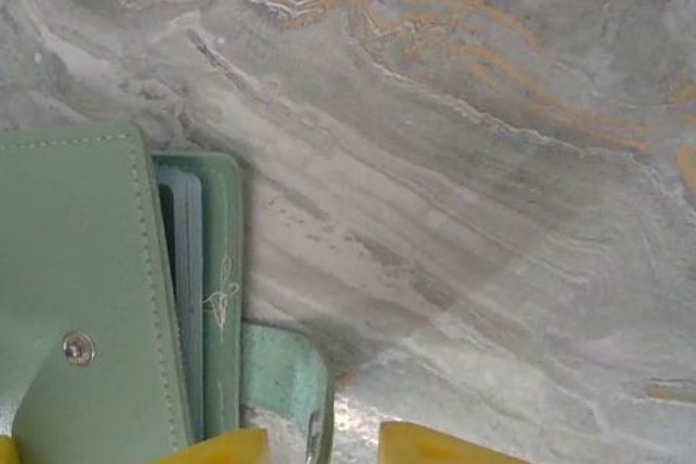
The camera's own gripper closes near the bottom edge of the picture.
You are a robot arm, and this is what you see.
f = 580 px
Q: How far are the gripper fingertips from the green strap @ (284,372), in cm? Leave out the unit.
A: 5.1
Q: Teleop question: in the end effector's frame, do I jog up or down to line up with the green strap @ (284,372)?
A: down
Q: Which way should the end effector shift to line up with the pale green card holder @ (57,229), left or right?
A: left
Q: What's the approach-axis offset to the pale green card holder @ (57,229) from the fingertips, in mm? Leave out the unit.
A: 56
